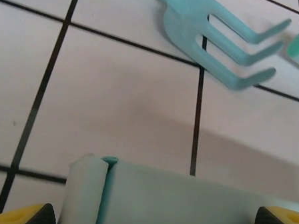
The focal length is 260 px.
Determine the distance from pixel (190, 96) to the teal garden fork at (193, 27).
56 mm.
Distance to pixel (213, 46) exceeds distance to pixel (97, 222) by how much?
124 mm.
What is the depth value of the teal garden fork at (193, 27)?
201 mm.
